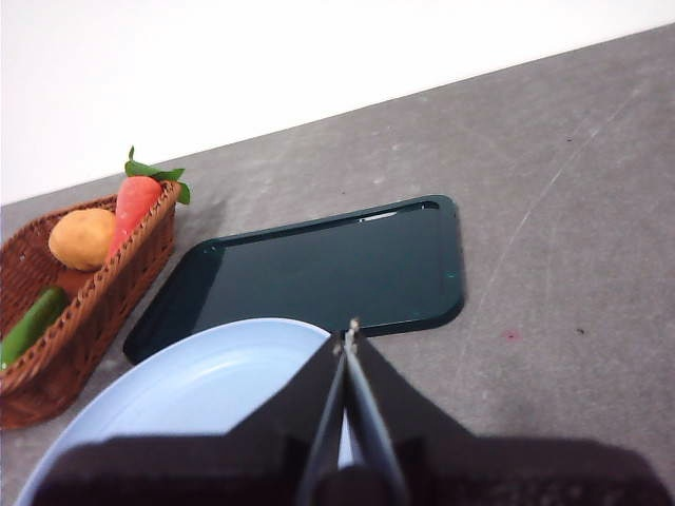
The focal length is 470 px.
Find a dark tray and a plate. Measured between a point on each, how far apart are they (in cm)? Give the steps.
Dark tray: pixel (383, 266), depth ≈ 36.4 cm
Plate: pixel (209, 380), depth ≈ 31.9 cm
Gap across the image ≈ 14.1 cm
Depth gap = 36.4 − 31.9 = 4.5 cm
Straight-line distance = √(gap across the image² + depth gap²) = √(14.1² + 4.5²) = 14.8 cm
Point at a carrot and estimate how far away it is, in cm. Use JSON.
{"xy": [139, 192], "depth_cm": 46.0}
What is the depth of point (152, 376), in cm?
31.5
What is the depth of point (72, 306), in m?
0.329
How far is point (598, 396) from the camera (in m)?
0.230
